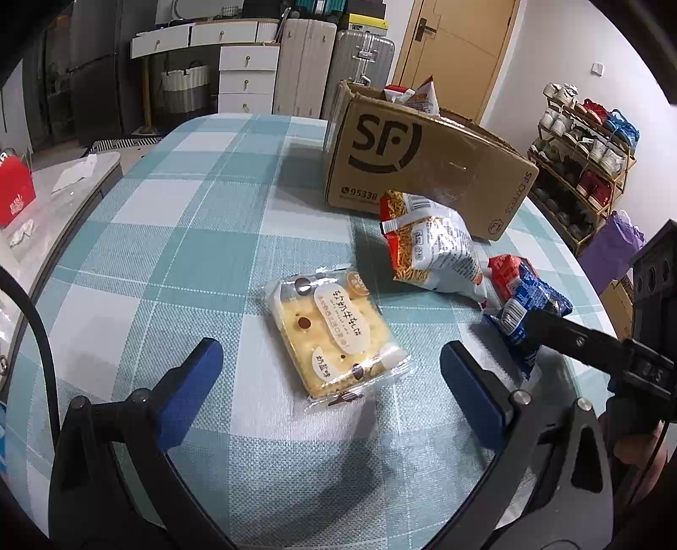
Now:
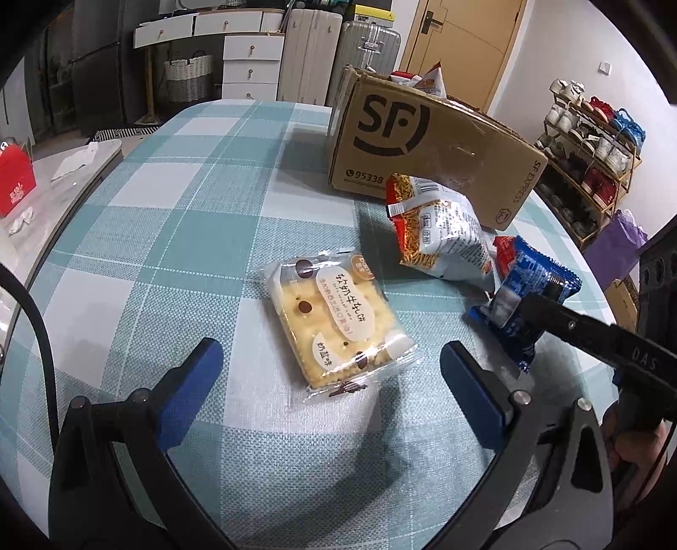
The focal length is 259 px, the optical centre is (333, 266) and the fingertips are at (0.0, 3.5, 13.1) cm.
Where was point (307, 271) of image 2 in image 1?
[306, 289]
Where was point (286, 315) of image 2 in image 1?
[287, 331]
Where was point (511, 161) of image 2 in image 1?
[502, 174]
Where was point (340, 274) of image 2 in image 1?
[337, 291]
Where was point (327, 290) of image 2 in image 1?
[324, 306]
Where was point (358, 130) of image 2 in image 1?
[352, 149]
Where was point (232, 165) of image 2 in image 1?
[231, 182]
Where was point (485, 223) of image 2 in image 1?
[478, 234]
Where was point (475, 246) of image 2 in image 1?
[466, 260]
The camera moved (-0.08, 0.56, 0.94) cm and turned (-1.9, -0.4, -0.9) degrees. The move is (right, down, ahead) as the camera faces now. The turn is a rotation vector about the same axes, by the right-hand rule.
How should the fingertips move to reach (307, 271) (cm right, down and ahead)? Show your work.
In image 1: (306, 289)
Lens distortion: small
Corrected for the turn = (306, 289) rotated by (1.9, 0.4, 0.9) degrees = (308, 280)
Parallax in y = 280 - 271 = 9 px, too small to triangulate
Estimated depth ≈ 15.2 cm
Right of the camera = (x - centre x) * depth / focal length = (307 - 333) * 15.2 / 259 = -1.5 cm
Down from the camera = (y - centre y) * depth / focal length = (271 - 266) * 15.2 / 259 = 0.3 cm
From the fingertips = (right, down, depth) - fingertips = (-1.5, 0.3, 15.2) - (0.0, 3.5, 13.1) = (-1.5, -3.2, 2.1) cm
Between the fingers? no
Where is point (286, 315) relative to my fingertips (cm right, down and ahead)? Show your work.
In image 1: (287, 331)
Lens distortion: small
Corrected for the turn = (287, 331) rotated by (1.9, 0.4, 0.9) degrees = (288, 321)
Parallax in y = 321 - 315 = 6 px, too small to triangulate
Estimated depth ≈ 13.6 cm
Right of the camera = (x - centre x) * depth / focal length = (286 - 333) * 13.6 / 259 = -2.5 cm
Down from the camera = (y - centre y) * depth / focal length = (315 - 266) * 13.6 / 259 = 2.6 cm
From the fingertips = (right, down, depth) - fingertips = (-2.5, 2.6, 13.6) - (0.0, 3.5, 13.1) = (-2.5, -0.9, 0.5) cm
Between the fingers? maybe
